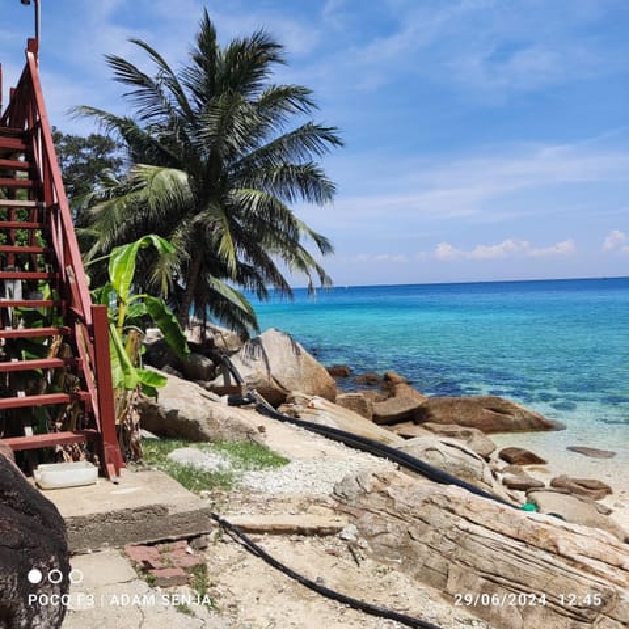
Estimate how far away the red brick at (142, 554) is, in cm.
402.0
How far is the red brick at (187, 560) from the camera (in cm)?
411.3
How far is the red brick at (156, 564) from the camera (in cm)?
393.9
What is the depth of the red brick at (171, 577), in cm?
387.1
